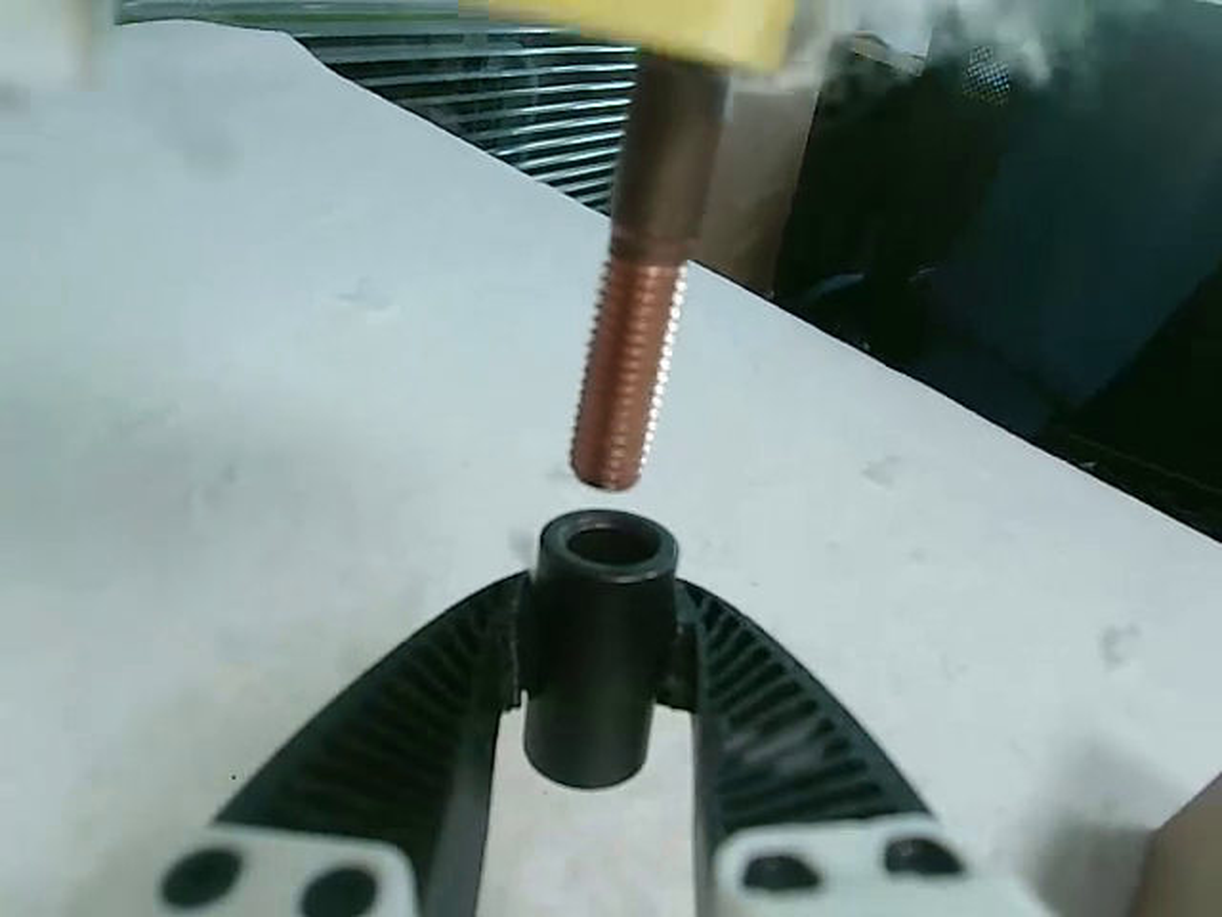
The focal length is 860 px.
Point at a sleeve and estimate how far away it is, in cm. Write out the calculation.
Pixel: (602, 660)
Edge pixels: (598, 509), (598, 789)
Apparent size = 789 - 509 = 280 px
True size ≈ 4.2 cm
Depth = focal length × true size / apparent size = 860 × 4.2 / 280 = 12.9 cm
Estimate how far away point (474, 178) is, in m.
0.534
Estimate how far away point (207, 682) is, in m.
0.226
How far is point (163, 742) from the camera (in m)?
0.211
